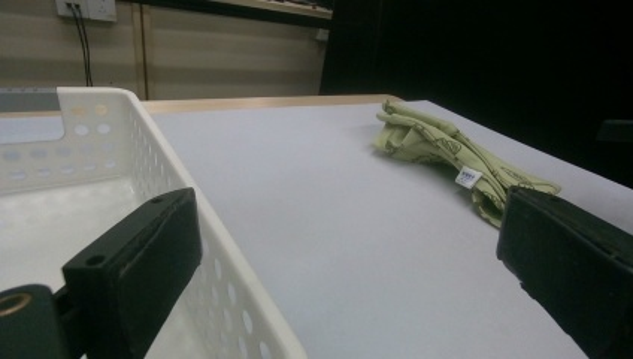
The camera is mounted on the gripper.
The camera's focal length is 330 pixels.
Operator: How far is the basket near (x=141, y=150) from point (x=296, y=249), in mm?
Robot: 133
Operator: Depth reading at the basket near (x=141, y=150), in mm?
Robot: 227
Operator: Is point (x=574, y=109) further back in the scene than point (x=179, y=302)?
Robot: Yep
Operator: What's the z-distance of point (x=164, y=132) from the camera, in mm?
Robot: 357
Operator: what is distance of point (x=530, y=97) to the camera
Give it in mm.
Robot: 850
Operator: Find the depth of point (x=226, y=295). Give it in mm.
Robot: 132
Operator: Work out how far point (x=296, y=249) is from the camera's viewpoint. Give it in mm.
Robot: 249
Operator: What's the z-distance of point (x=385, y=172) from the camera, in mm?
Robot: 385
